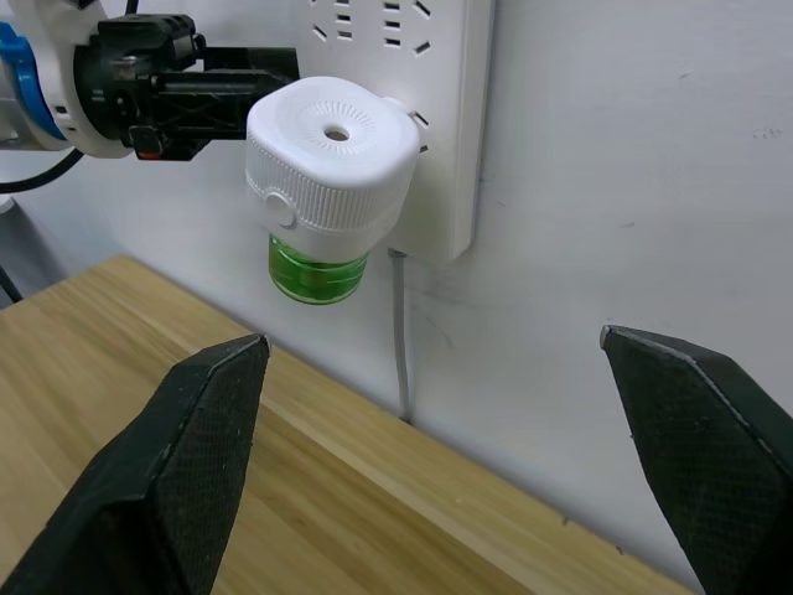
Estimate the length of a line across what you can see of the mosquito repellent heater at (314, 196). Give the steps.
Real size ≈ 8.1 cm
Endpoints: (284, 293), (350, 82)
Size in pixels = sqrt((350 - 284)^2 + (293 - 82)^2) = 221 px
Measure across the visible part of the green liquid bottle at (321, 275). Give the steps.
Real size ≈ 3.6 cm
Endpoints: (269, 266), (359, 283)
Size in pixels = sqrt((359 - 269)^2 + (283 - 266)^2) = 92 px
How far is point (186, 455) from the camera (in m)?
0.065
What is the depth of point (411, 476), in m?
0.345
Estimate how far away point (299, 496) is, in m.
0.337
